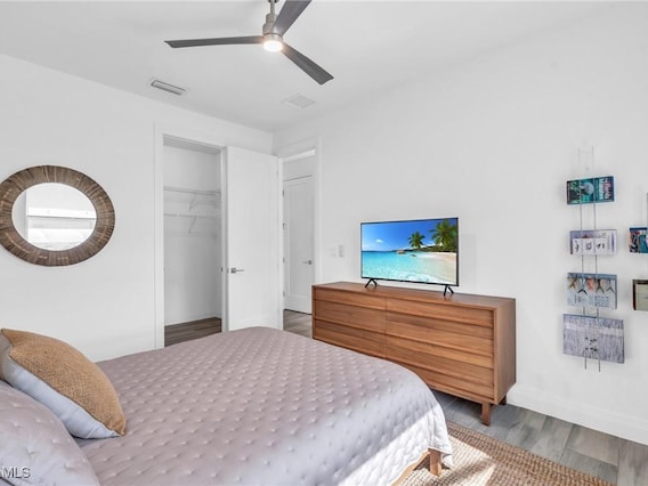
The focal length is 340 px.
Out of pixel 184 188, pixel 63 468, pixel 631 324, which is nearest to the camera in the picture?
pixel 63 468

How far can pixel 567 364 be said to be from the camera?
238 cm

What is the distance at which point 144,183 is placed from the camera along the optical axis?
3333 millimetres

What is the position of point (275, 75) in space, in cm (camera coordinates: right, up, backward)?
(-44, 148, -299)

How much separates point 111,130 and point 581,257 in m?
4.00

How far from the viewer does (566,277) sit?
2.38m

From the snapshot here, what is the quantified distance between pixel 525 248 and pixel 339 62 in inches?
81.2

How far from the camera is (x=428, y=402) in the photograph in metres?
1.70

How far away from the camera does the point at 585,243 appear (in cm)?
225

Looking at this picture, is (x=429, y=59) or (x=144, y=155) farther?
(x=144, y=155)

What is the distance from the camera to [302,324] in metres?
4.94

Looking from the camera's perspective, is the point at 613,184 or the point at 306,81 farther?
the point at 306,81

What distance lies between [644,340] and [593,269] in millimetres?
485

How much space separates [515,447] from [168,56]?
3.67m

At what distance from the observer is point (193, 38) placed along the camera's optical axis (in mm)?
2436

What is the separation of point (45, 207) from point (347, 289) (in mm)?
2657

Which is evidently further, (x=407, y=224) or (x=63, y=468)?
(x=407, y=224)

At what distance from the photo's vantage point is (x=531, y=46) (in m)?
2.51

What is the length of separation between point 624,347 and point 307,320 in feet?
12.3

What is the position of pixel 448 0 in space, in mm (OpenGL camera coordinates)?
(765, 1490, -2093)

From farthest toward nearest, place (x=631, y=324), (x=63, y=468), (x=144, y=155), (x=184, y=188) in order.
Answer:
(x=184, y=188) > (x=144, y=155) > (x=631, y=324) > (x=63, y=468)

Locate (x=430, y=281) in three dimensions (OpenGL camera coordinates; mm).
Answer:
(868, -313, -2779)

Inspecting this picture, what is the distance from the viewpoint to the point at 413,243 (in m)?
2.90
